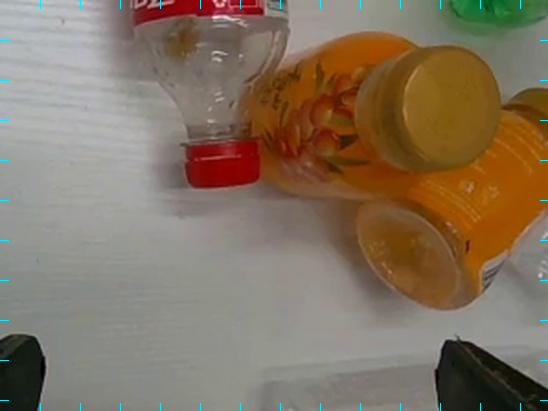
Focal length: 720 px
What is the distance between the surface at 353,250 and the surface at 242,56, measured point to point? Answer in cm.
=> 12.2
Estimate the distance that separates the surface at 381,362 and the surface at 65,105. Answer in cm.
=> 19.2
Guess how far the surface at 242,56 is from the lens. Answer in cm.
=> 26.9
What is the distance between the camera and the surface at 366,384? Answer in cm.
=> 33.5
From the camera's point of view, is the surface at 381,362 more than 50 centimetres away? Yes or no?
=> No.
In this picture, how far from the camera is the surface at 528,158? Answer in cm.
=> 30.9
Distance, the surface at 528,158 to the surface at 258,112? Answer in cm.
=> 11.6
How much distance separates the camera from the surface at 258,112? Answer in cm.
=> 29.9
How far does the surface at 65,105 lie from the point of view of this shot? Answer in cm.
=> 29.7
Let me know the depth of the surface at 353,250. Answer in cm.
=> 34.9
